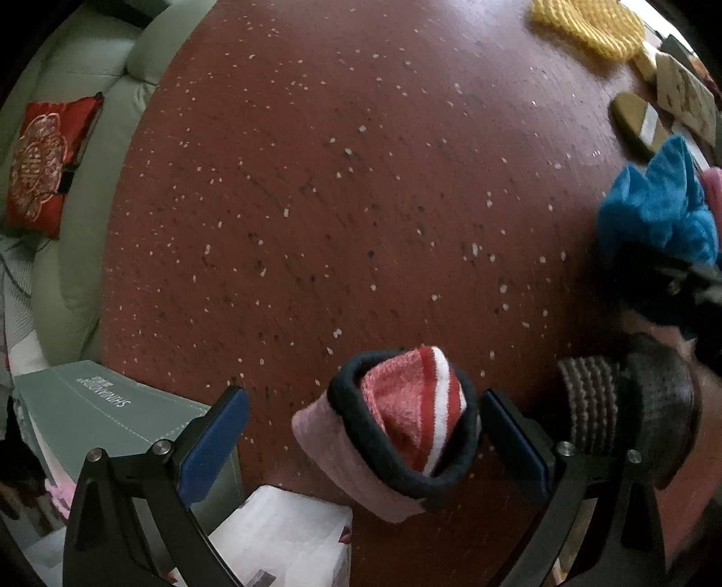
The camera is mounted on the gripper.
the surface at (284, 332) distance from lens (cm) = 12.4
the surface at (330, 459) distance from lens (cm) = 9.9
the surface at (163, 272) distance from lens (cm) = 13.9
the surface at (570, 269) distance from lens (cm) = 9.8
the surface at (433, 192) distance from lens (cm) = 10.7
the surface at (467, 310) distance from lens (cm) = 10.8
